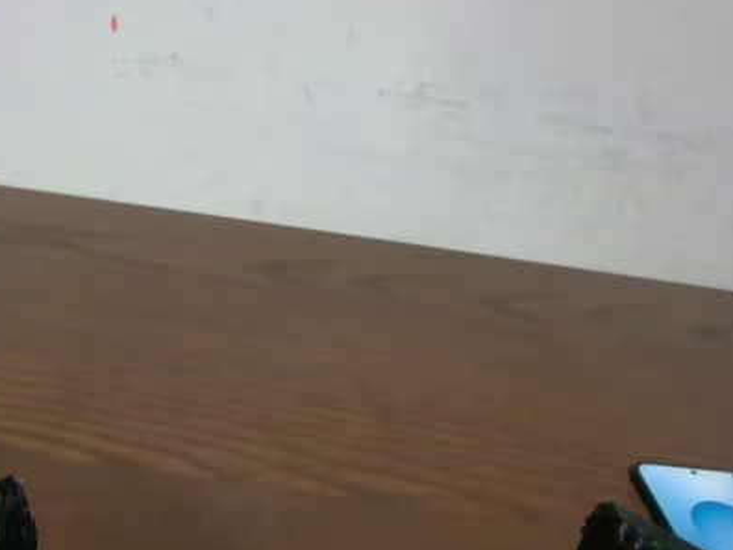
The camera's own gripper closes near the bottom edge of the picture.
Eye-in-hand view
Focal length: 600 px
The straight-line distance between the gripper tips and the phone is 0.34m.
